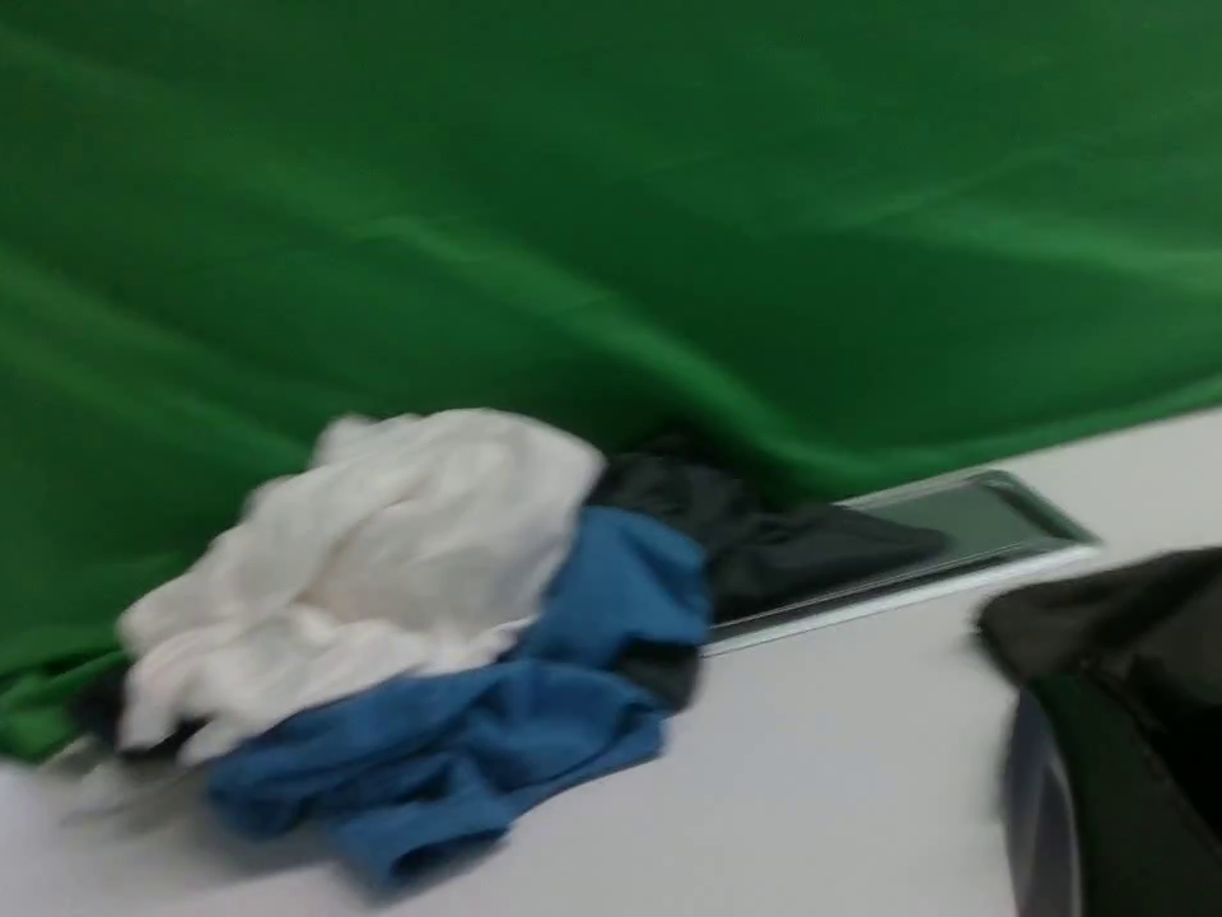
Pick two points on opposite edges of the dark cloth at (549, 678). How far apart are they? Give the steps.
Physical size: about 20.2 cm
Endpoints: (329, 829), (701, 576)
Size in the image = sqrt((701 - 329)^2 + (829 - 576)^2) = 450 px
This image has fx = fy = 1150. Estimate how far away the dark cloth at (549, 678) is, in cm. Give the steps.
Depth = focal length * physical size / size in the image = 1150 * 20.2 / 450 = 51.6 cm
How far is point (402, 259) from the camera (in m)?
0.606
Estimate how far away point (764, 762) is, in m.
0.487
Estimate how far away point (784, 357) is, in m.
0.678
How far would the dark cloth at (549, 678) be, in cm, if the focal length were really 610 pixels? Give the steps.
Depth = focal length * physical size / size in the image = 610 * 20.2 / 450 = 27.4 cm
